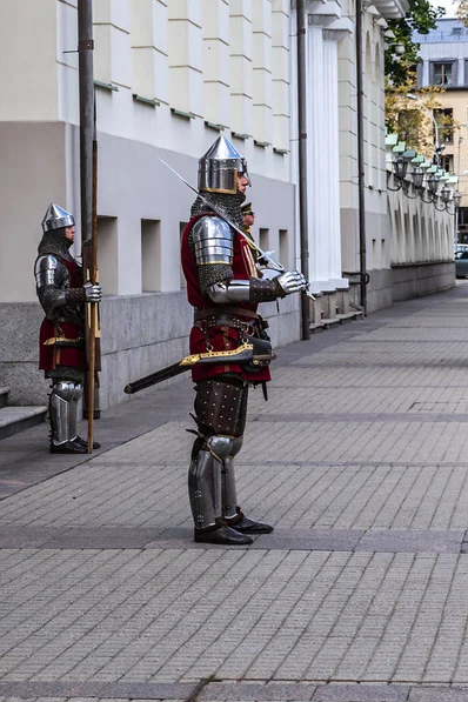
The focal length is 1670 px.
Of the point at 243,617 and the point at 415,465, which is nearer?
the point at 243,617

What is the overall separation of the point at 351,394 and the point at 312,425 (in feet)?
9.76

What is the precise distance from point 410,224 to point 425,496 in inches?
1704

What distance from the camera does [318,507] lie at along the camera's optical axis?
9.52 metres

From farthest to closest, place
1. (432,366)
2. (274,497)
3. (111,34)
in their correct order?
(432,366) → (111,34) → (274,497)

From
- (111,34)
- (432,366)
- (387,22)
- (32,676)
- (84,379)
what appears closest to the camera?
(32,676)

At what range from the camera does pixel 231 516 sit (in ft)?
28.4

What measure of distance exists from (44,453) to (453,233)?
63845 mm

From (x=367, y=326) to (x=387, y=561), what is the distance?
24498 mm

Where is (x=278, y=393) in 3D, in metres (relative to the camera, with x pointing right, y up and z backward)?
(0.45, -0.44, -17.17)

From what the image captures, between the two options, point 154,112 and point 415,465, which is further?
point 154,112

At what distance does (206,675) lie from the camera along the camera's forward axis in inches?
230

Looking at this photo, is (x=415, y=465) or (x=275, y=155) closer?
(x=415, y=465)

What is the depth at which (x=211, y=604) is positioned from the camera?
7031 millimetres

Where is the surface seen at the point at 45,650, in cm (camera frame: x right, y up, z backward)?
(-71, -113, -631)

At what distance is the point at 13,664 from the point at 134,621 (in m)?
0.78

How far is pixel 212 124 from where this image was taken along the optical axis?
2147 centimetres

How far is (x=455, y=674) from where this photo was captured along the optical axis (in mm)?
5761

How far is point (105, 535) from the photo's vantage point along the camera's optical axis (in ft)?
28.7

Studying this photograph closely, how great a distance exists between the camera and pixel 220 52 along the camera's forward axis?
22173 millimetres

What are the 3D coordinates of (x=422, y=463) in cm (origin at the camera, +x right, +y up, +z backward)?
(129, -77, -1141)

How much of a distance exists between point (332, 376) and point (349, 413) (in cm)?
434

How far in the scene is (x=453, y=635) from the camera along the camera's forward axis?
20.8ft
